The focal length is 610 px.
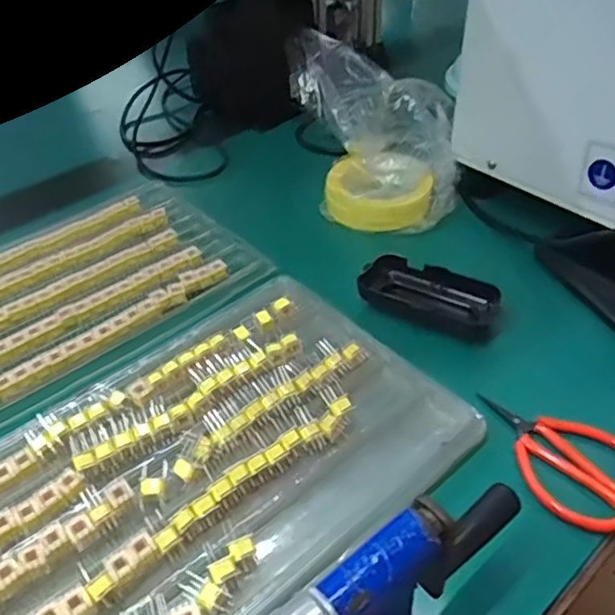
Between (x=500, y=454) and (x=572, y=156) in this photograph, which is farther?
(x=572, y=156)

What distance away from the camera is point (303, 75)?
70.3cm

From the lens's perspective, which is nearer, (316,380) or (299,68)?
(316,380)

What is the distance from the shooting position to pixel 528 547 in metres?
0.369

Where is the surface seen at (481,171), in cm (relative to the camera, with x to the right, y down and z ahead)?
(16.8, -13.2, 58.5)

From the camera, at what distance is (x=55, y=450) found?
1.279 feet

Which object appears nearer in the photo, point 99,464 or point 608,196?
point 99,464

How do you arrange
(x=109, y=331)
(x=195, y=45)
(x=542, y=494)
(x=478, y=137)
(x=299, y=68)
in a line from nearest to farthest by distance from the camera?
(x=542, y=494)
(x=109, y=331)
(x=478, y=137)
(x=299, y=68)
(x=195, y=45)

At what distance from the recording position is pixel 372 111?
0.627m

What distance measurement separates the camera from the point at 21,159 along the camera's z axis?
3.551 feet

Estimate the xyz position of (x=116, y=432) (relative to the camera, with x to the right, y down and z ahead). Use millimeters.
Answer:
(-125, 81, 394)

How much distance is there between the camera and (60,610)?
0.310 m

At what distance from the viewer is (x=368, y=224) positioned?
582mm

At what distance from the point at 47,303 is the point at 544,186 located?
17.27 inches

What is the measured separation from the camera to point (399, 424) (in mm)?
404

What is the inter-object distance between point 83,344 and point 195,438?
145 mm

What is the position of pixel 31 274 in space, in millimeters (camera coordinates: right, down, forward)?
(-247, -30, 541)

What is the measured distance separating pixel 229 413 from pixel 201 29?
577 millimetres

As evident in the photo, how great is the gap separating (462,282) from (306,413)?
0.180 meters

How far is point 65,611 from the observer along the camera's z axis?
0.310m

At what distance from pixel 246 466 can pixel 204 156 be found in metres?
0.458

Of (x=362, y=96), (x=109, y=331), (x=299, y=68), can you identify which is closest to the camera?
(x=109, y=331)

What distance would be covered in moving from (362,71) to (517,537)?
1.627 ft
